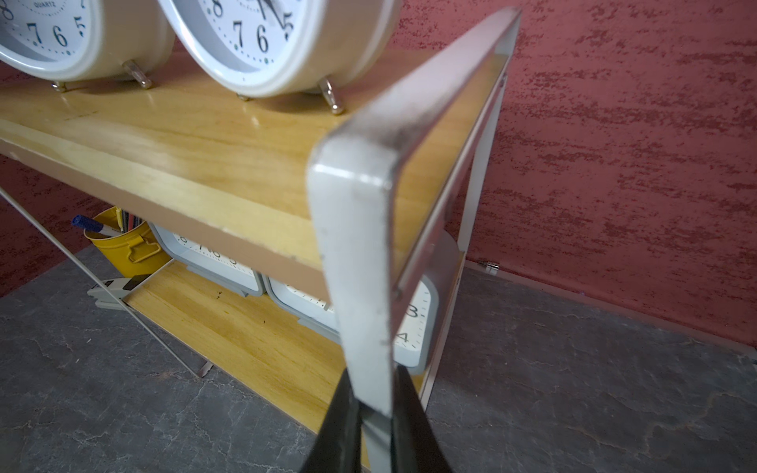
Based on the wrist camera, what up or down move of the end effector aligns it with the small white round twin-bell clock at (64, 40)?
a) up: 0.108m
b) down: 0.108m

a

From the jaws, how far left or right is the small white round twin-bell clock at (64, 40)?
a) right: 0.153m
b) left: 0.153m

b

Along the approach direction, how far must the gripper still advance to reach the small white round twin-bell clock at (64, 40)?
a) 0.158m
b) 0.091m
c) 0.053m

b

